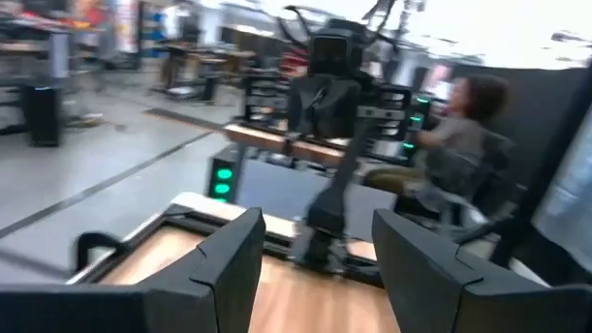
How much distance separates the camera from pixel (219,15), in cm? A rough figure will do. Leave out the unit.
537
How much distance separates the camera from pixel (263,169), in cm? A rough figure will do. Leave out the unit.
168
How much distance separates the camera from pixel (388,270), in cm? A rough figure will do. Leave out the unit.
9
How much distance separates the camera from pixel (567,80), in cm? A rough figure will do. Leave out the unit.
270
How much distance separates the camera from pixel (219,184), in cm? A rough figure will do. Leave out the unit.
222
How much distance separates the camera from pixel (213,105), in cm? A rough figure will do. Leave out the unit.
581
